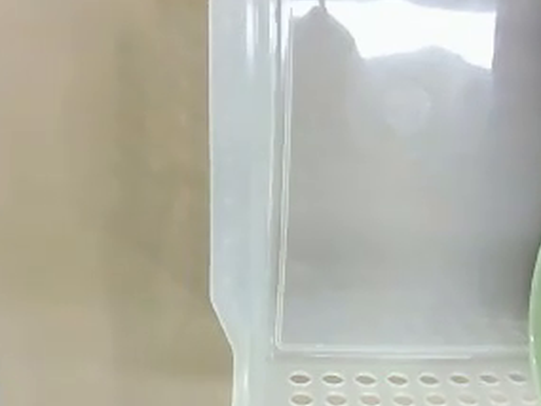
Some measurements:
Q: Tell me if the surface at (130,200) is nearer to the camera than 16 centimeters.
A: no
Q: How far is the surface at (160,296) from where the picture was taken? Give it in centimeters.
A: 24.4 centimeters
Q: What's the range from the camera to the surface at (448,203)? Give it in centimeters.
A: 23.5 centimeters
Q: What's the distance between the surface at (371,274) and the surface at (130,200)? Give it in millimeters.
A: 89 millimeters
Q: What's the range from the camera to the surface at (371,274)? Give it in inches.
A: 9.6 inches
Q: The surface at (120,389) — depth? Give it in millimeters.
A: 256 millimeters
